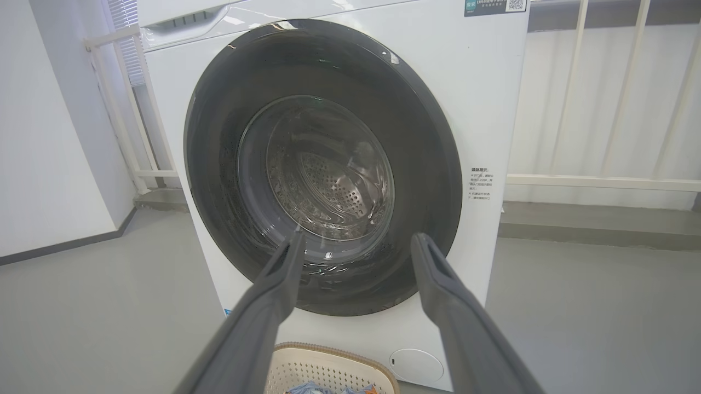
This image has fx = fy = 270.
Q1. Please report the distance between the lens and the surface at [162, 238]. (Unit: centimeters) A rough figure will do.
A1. 140 centimeters

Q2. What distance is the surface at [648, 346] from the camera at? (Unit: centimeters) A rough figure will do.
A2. 62 centimeters

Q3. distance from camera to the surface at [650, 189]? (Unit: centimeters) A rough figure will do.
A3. 104 centimeters

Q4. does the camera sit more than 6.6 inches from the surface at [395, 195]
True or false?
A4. true

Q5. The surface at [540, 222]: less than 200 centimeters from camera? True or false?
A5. true

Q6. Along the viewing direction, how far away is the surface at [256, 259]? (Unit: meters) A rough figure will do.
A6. 0.53 meters

